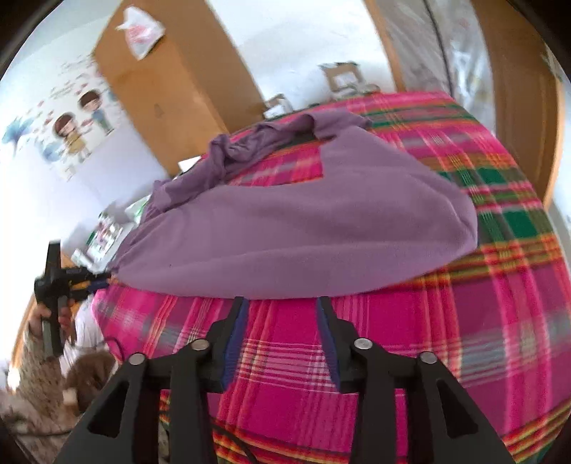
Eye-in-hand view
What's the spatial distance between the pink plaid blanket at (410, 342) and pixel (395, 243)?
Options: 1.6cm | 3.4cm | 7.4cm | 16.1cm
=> 7.4cm
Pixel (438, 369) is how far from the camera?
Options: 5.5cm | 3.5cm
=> 5.5cm
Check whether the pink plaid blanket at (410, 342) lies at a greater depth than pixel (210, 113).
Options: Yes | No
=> No
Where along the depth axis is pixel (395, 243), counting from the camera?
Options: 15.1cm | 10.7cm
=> 15.1cm
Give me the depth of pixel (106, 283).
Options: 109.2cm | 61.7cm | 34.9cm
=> 34.9cm
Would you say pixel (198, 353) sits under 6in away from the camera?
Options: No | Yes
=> Yes
